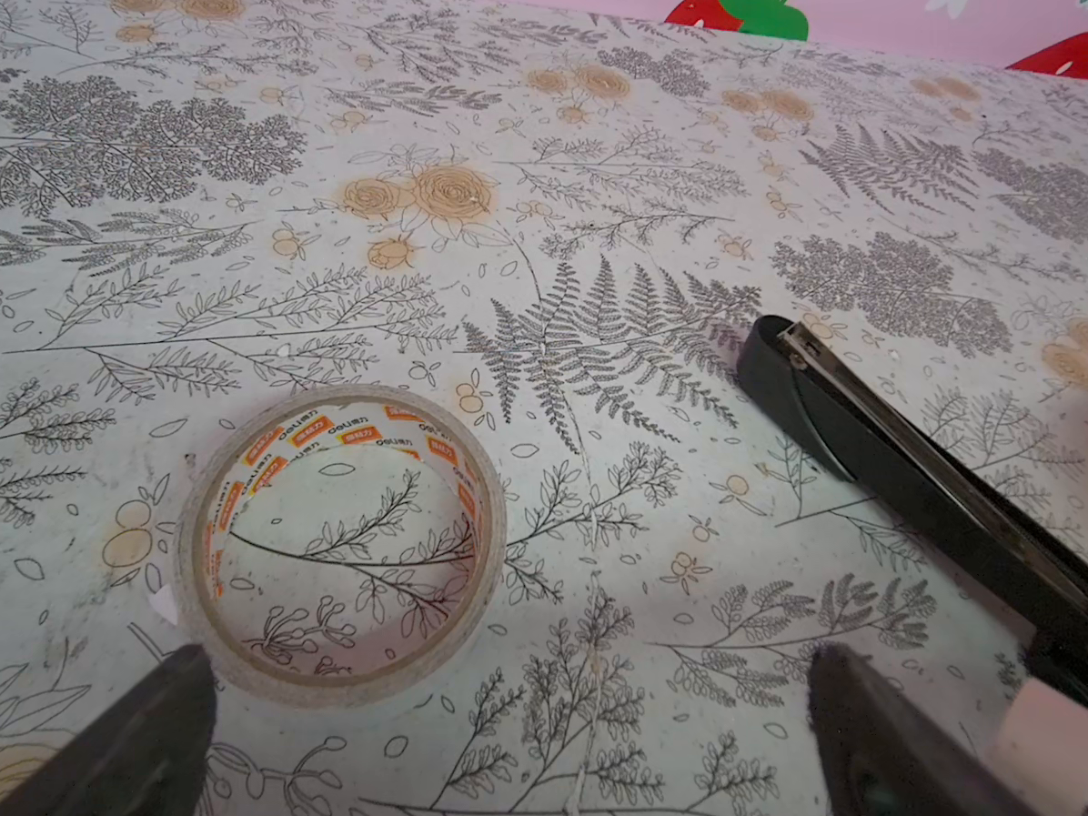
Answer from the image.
estimated width of the tape roll: 0.088 meters
sensor-to-tape roll distance: 0.181 meters
